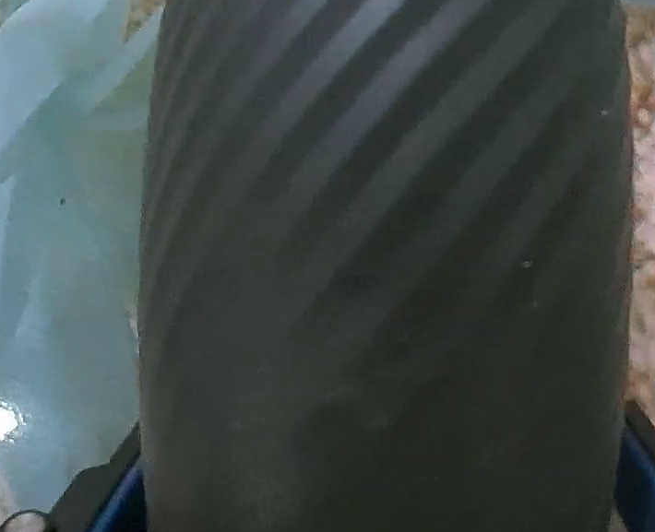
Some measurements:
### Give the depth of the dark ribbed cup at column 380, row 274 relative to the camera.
2.7 in

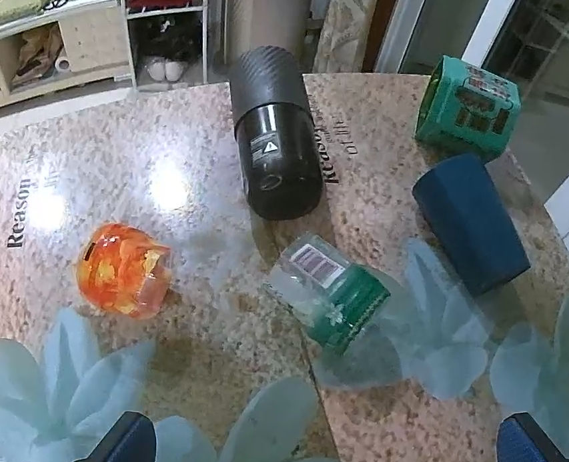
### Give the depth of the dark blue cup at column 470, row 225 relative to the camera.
13.1 in

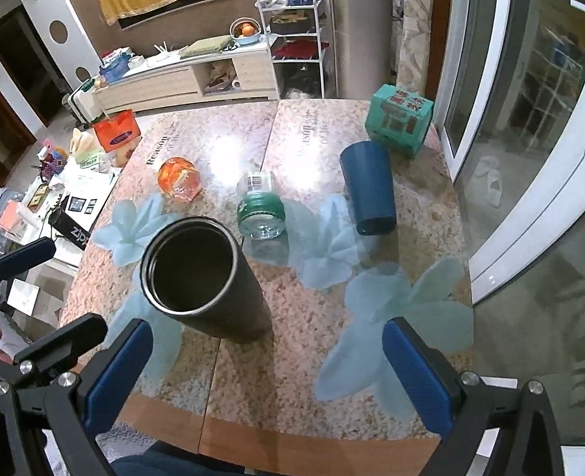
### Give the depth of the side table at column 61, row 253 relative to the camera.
32.1 in

